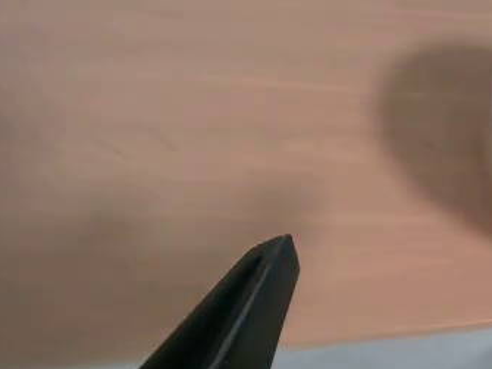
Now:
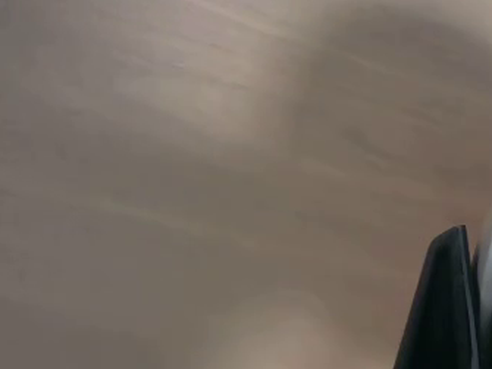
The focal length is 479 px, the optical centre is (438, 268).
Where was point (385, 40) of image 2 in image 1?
[453, 81]
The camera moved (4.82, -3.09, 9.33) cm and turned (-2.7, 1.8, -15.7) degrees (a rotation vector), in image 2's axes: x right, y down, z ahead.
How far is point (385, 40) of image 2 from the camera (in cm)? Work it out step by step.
In image 1: (453, 81)
Lens distortion: small
With the camera's turn undone = (453, 81) rotated by (2.7, -1.8, 15.7) degrees = (492, 64)
Disparity in x = 492 − 385 = 107 px
Pixels from centre = 492 − 438 = 54 px
Depth = (focal length × move right − pixels from centre × move ahead) ÷ disparity = (479 × 4.82 − 54 × 9.33) ÷ 107 = (2308.78 − 503.82) ÷ 107 = 1804.96 ÷ 107 = 16.9 cm
